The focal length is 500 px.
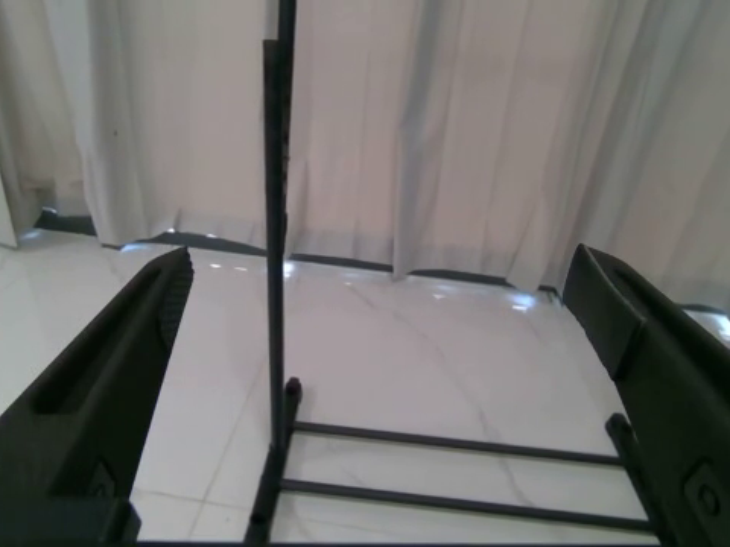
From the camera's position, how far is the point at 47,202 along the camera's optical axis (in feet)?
5.34

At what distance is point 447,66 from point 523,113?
0.24m

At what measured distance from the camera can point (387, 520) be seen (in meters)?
0.86

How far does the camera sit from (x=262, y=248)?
159.5 centimetres

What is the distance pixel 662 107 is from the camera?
4.195 ft

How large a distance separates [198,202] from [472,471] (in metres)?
1.14

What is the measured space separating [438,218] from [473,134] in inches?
10.59

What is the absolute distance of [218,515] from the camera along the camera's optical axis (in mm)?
828

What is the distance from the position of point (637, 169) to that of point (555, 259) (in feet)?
1.07

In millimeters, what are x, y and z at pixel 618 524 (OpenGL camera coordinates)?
(451, -450, -893)

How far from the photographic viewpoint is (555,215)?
56.61 inches

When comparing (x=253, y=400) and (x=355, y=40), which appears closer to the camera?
(x=253, y=400)

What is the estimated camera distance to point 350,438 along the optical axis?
1.00 m

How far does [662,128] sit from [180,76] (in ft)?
4.27

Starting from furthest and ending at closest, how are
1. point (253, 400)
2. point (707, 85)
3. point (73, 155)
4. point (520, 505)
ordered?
point (73, 155), point (707, 85), point (253, 400), point (520, 505)

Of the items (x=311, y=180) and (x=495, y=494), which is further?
(x=311, y=180)

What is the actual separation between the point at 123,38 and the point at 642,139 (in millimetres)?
1407

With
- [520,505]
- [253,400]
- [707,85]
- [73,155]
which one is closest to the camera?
[520,505]

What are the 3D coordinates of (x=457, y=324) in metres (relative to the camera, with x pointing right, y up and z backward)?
(0.257, -0.144, -1.401)

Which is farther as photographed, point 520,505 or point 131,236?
point 131,236

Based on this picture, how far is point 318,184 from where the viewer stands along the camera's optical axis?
1.50 meters

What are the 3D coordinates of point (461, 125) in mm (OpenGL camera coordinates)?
(266, 410, -1380)

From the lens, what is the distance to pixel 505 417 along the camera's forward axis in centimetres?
110.7
